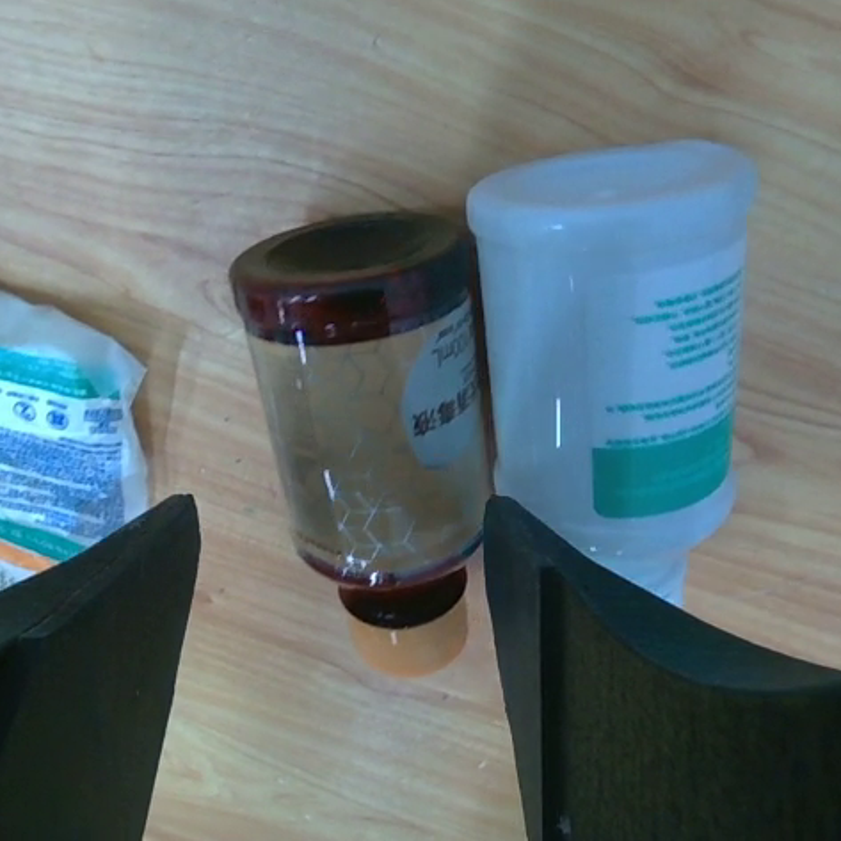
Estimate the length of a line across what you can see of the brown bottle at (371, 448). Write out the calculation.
Real size ≈ 4.2 cm
Opposite edges: (277, 471), (488, 420)
Size in pixels = √((488 − 277)² + (471 − 420)²) = 217 px
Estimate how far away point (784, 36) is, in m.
0.131
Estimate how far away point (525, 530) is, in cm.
11.8
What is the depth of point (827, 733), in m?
0.043
